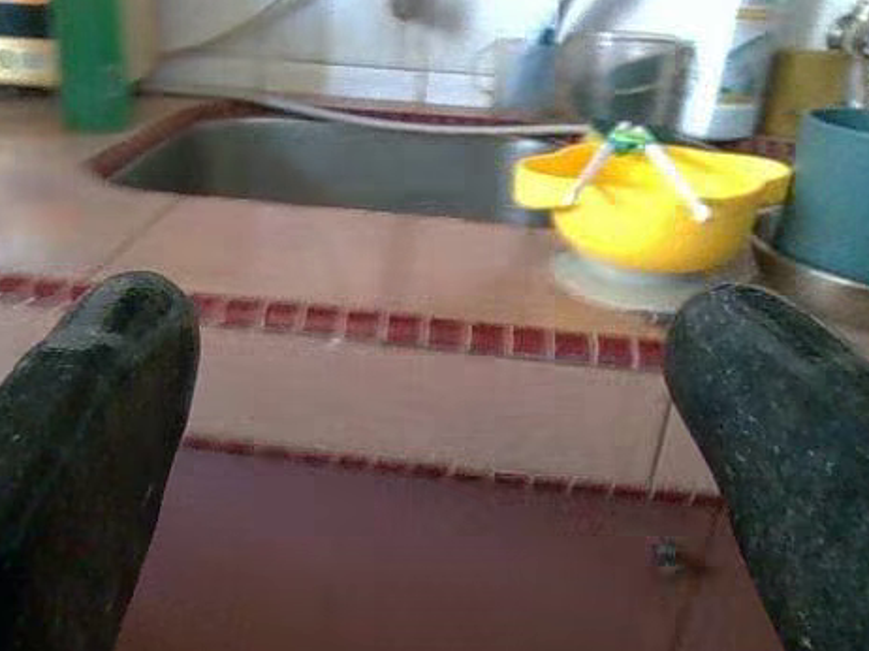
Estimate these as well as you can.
The yellow bowl lies at roughly 35.5 cm from the camera.
At its longest, the yellow bowl measures roughly 11.8 cm.
